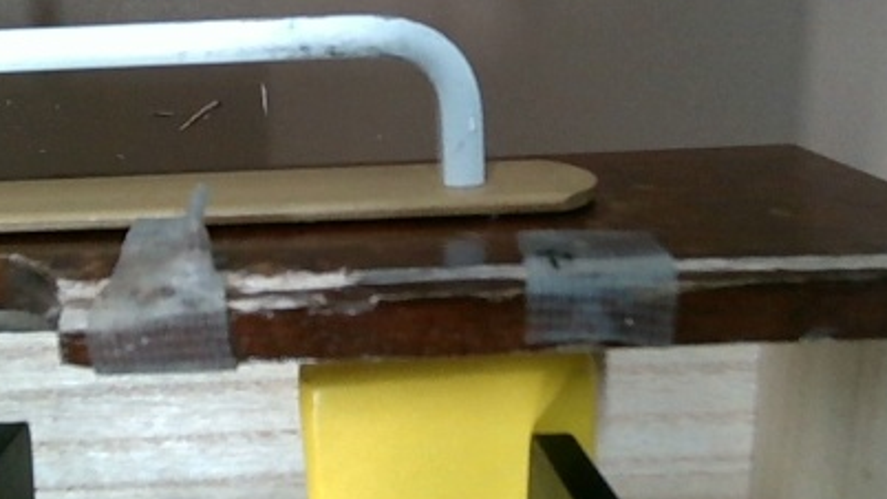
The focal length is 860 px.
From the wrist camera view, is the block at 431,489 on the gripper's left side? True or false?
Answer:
false
